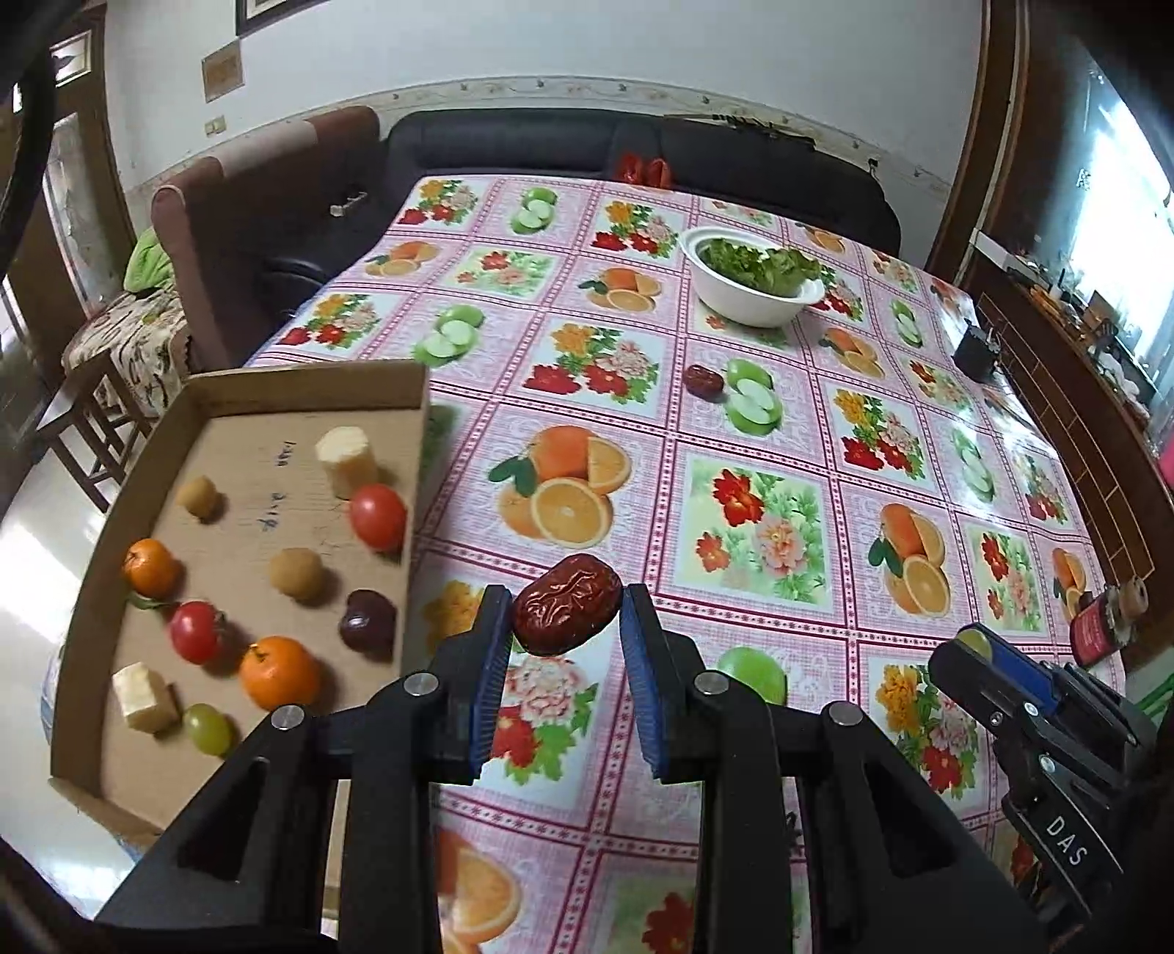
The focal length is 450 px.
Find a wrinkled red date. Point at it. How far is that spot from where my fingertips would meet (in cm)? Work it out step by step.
Where the fingertips would meet: at (564, 599), depth ≈ 13.1 cm
Wrinkled red date: at (572, 601), depth ≈ 11.2 cm
Ahead = object depth − fingertip depth = 11.2 − 13.1 = -1.9 cm
Right of the fingertips ≈ 0.2 cm
Down from the fingertips ≈ -0.4 cm
Straight-line distance = √(ahead² + right² + down²) = √((-1.9)² + 0.2² + (-0.4)²) = 2.0 cm
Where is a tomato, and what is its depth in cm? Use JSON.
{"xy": [376, 508], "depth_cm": 20.9}
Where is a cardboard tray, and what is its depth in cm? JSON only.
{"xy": [246, 428], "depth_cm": 27.0}
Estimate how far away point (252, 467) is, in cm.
24.9
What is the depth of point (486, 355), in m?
0.340
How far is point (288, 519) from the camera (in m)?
0.227
